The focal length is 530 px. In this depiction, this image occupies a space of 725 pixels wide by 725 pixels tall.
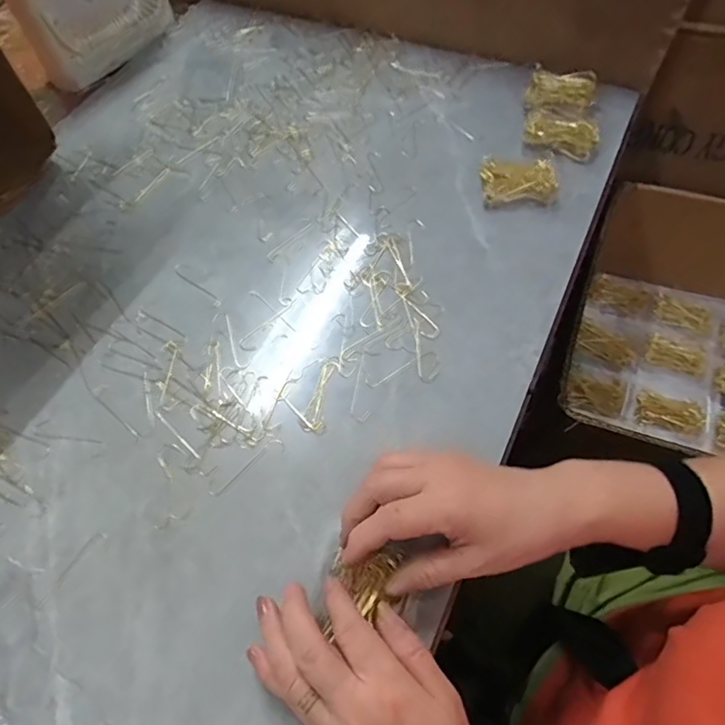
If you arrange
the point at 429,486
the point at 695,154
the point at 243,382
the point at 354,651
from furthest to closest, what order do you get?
the point at 695,154 → the point at 243,382 → the point at 429,486 → the point at 354,651

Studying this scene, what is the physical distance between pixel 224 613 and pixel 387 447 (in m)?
0.158

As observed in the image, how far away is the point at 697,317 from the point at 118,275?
2.337 feet

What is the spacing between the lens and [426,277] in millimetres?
479

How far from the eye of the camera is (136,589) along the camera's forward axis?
355 millimetres

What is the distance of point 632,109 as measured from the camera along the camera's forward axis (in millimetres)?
650

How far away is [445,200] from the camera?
0.541m

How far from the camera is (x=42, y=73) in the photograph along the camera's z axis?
0.729 meters

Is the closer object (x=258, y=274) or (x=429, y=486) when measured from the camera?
(x=429, y=486)

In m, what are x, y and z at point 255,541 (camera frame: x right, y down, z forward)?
(-0.075, 0.126, 0.367)

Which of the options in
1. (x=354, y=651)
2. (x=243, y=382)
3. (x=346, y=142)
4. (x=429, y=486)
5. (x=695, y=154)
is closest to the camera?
(x=354, y=651)

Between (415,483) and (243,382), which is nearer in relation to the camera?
(415,483)

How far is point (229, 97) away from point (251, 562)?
546 mm

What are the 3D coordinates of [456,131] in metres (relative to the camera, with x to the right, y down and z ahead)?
(0.106, -0.261, 0.602)

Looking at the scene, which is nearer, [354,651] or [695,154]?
[354,651]

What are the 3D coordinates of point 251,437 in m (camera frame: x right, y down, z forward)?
(-0.086, 0.058, 0.407)

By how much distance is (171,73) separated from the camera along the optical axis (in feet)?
2.240

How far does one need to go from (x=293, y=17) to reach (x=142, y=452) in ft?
2.105

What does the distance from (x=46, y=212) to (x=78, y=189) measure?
4.2 centimetres

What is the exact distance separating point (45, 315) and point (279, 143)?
305 mm

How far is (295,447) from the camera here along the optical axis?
0.401 meters

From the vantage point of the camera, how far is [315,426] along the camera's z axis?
1.348ft

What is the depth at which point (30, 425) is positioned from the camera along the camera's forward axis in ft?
1.391
